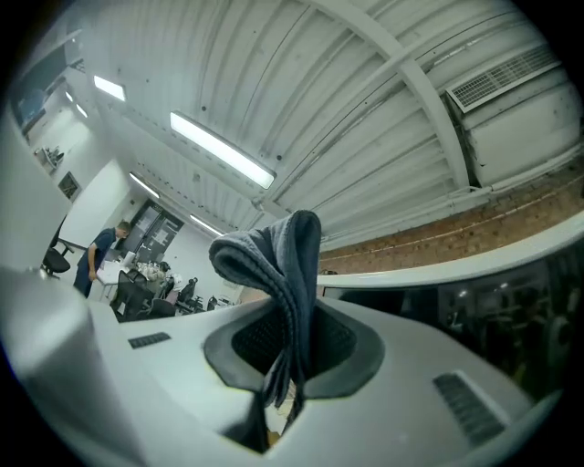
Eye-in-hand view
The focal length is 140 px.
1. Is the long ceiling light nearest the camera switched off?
No, it's on.
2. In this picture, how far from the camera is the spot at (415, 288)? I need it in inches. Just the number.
14.0
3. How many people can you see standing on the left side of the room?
There is one person.
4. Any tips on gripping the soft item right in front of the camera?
Pinch firmly, it's soft and folds.
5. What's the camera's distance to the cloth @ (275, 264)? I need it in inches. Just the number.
3.5
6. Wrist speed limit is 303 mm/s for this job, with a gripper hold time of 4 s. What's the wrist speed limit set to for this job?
The wrist speed limit is 303 mm/s.
